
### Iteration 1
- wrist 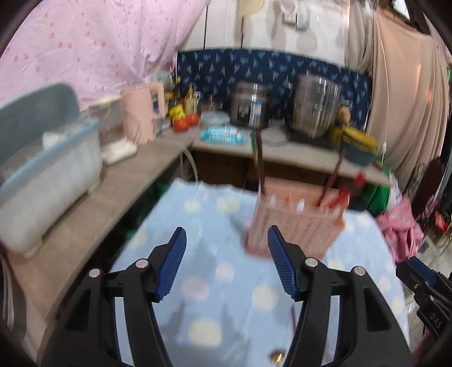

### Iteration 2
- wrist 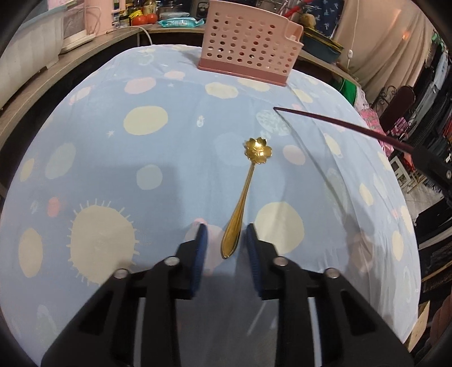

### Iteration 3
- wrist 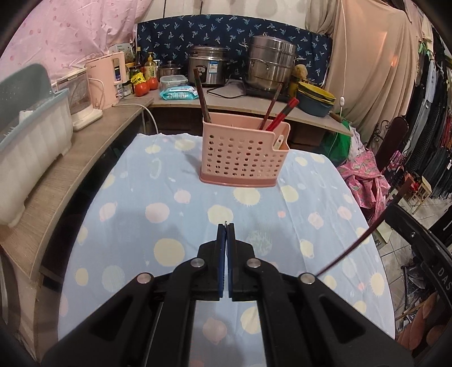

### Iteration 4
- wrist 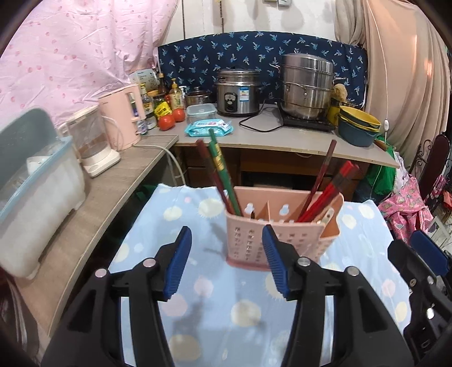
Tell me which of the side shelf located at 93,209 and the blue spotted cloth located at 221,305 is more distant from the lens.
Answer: side shelf
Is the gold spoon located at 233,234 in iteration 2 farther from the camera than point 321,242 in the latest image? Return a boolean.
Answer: false
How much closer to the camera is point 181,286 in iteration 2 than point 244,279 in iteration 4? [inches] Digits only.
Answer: 8.4
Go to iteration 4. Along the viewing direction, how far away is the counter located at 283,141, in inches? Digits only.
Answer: 25.7
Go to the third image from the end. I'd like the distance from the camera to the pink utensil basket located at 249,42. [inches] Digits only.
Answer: 9.0
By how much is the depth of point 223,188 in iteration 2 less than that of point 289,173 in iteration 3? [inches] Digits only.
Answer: 12.3
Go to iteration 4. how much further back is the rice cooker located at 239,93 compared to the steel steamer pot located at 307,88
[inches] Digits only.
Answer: 6.1
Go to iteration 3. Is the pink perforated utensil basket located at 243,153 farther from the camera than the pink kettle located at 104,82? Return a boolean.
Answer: false
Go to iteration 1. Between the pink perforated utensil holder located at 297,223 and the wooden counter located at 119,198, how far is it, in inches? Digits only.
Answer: 15.7
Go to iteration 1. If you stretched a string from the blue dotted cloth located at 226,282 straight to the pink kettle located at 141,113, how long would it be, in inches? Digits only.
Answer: 25.5
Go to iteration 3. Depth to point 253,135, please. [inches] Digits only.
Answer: 12.3
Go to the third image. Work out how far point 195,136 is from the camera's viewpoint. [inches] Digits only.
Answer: 20.8
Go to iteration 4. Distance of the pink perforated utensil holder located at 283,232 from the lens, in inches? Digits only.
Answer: 8.4
